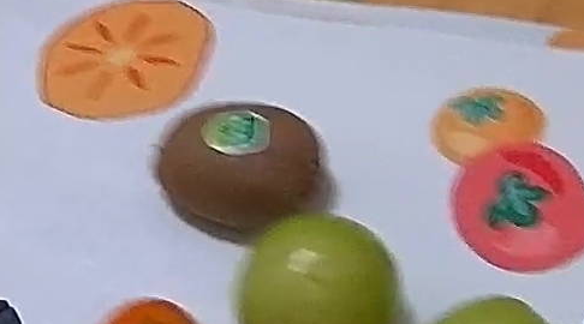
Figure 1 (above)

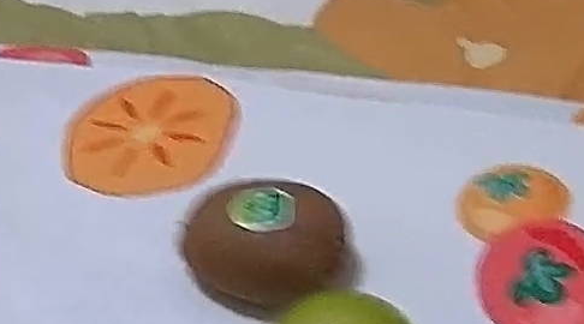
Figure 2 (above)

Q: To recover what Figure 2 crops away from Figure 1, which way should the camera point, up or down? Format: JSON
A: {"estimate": "down"}
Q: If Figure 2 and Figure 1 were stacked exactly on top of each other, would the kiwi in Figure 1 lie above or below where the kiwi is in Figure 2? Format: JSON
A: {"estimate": "above"}
